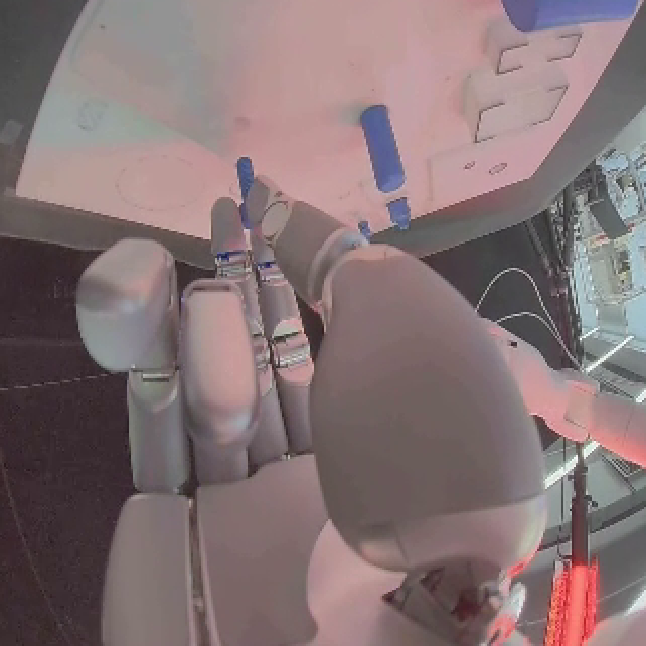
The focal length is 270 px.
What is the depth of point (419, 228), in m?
0.462
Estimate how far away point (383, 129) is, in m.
0.140
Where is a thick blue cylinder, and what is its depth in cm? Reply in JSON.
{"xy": [381, 141], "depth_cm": 13.9}
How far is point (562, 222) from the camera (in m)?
0.667
